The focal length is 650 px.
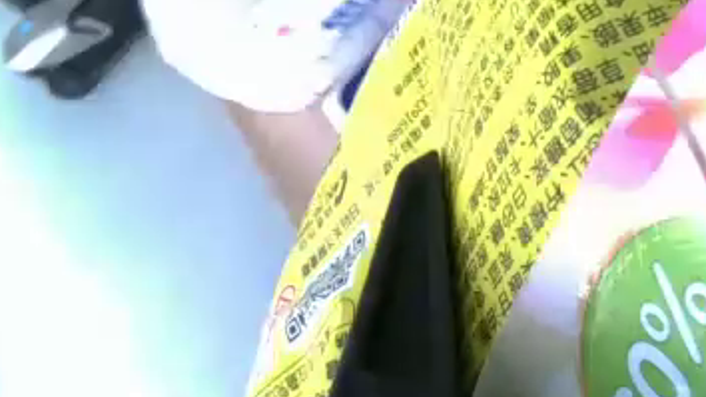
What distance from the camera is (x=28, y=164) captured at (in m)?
2.179

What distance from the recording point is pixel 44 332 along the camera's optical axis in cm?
181.1

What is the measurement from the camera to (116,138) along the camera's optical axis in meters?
2.010

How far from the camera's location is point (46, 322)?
1822mm

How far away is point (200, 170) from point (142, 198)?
0.640ft

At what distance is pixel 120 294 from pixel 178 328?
23.5 centimetres

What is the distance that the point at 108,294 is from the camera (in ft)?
5.748

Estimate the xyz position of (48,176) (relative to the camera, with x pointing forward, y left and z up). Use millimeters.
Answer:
(2097, 925, 65)

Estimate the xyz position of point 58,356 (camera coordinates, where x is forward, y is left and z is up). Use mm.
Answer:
(1749, 754, -409)

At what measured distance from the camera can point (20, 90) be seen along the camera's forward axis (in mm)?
2409

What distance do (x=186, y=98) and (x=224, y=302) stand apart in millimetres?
674

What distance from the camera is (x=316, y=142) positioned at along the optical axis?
54.7 cm

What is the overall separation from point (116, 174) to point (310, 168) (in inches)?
60.71

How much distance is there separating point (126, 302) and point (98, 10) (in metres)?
0.899

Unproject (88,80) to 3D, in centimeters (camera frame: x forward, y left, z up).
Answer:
(211.2, 80.9, 36.2)

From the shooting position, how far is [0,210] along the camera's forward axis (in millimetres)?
2144

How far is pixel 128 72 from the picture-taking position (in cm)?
213.2

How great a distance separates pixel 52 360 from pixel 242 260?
23.95 inches
